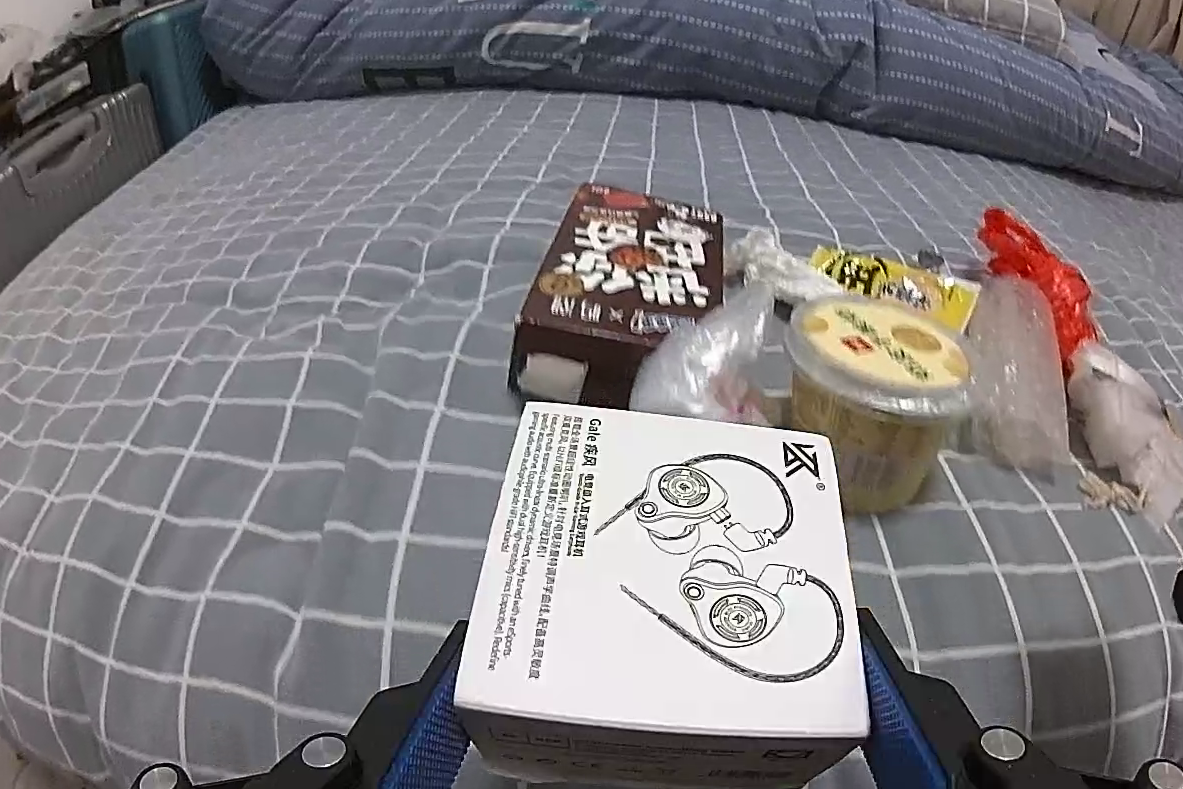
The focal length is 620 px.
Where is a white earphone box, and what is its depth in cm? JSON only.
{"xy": [665, 573], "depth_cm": 10.8}
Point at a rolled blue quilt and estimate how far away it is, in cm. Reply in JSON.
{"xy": [715, 53], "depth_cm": 67.3}
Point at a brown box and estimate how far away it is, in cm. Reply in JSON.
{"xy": [625, 283], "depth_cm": 28.2}
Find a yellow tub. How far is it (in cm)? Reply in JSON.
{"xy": [875, 393], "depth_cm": 21.5}
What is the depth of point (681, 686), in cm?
9.4
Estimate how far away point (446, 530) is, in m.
0.225
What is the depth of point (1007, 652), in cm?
20.8
